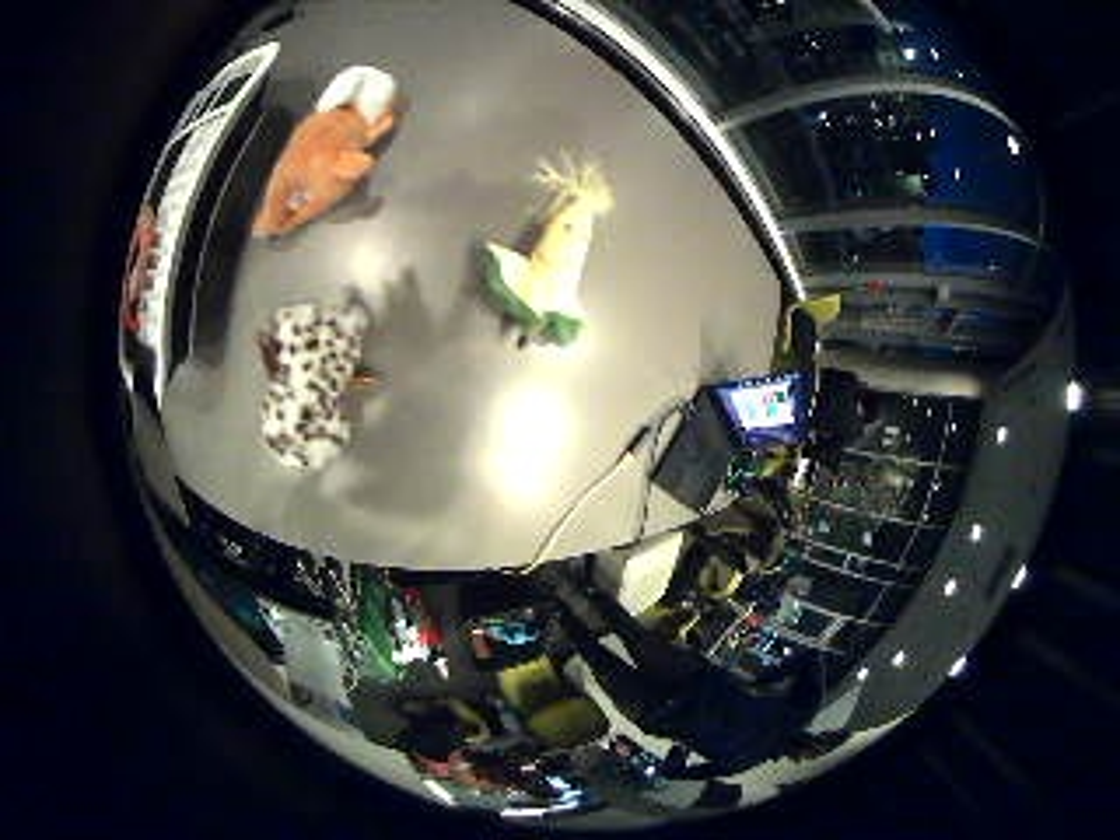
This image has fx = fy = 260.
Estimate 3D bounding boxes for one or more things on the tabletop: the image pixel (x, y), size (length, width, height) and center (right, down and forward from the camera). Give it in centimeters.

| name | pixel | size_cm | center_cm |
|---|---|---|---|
| yellow corn plush toy | [537, 288] | [27.9, 13.5, 5.9] | [-0.5, -23.3, 27.0] |

